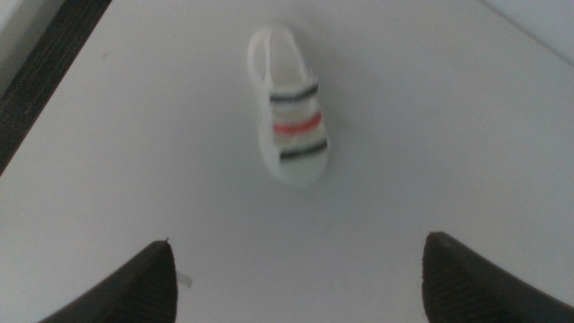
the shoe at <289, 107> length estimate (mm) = 138
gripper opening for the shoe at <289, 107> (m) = 0.052
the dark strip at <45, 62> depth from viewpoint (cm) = 32.5
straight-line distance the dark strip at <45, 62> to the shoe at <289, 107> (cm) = 19.8
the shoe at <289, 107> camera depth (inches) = 13.3
